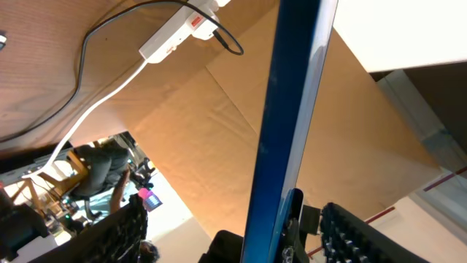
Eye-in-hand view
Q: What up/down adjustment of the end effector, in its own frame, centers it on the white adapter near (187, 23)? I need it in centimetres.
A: up: 6 centimetres
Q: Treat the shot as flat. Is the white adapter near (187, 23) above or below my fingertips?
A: above
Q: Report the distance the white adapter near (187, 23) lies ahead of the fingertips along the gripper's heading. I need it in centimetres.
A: 36 centimetres
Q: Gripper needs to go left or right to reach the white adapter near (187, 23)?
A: left
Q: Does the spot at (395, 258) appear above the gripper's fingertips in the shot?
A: no
